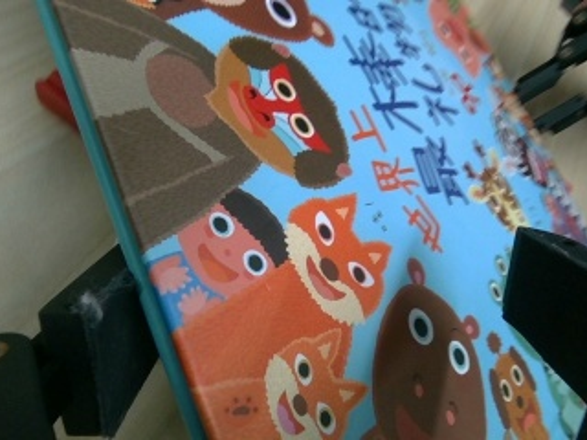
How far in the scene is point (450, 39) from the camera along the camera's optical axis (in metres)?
0.219

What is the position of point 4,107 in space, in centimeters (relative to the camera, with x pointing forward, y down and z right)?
(13.8, -3.8, -9.8)

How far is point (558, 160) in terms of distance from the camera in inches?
11.24

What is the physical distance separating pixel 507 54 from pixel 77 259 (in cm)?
33.1

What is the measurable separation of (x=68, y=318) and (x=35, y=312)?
0.254 feet

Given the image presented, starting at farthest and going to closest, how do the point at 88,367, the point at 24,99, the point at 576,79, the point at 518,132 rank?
1. the point at 576,79
2. the point at 518,132
3. the point at 24,99
4. the point at 88,367

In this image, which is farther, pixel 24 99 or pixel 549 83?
pixel 549 83

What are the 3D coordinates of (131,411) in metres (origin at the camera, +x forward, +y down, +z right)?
(0.122, 0.058, -0.049)

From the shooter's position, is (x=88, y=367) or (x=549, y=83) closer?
(x=88, y=367)

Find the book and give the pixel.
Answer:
[397,184]

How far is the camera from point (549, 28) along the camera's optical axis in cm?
36.2

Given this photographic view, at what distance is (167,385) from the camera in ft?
0.419

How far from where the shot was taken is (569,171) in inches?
11.27

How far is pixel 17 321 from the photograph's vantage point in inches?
4.66

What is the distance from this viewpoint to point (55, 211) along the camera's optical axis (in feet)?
0.436

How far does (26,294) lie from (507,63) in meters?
0.339

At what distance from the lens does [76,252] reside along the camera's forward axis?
13.1 centimetres
